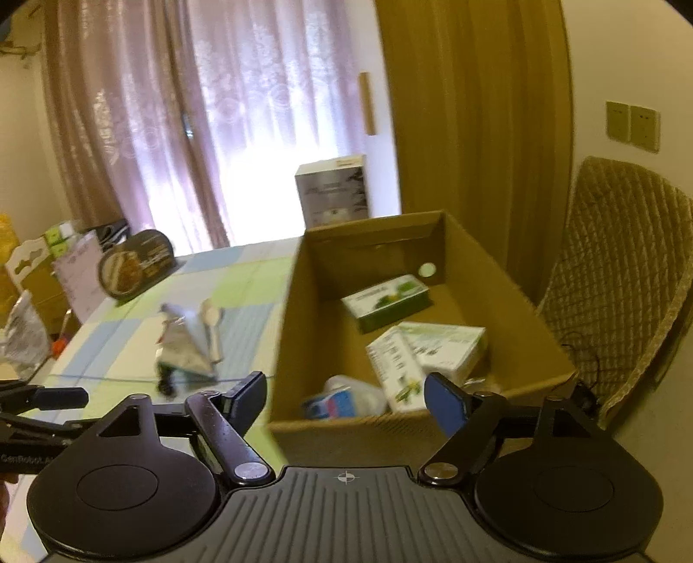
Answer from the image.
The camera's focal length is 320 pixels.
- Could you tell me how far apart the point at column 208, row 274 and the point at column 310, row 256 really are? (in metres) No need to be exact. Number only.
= 0.3
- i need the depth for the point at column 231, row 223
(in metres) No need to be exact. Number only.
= 1.6
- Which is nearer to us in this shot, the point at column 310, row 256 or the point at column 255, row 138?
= point at column 310, row 256
